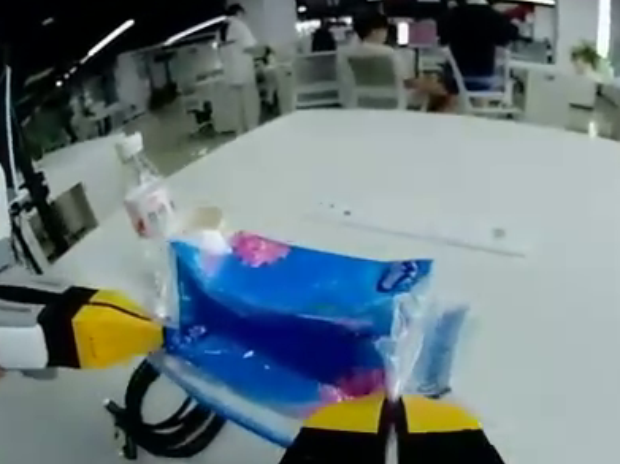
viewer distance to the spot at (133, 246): 49.8 centimetres.
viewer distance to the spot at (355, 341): 12.5 centimetres.
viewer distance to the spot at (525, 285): 27.6 centimetres.
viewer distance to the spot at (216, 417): 22.4 centimetres.
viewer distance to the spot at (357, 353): 12.3 centimetres.
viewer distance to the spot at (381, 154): 61.5 centimetres.
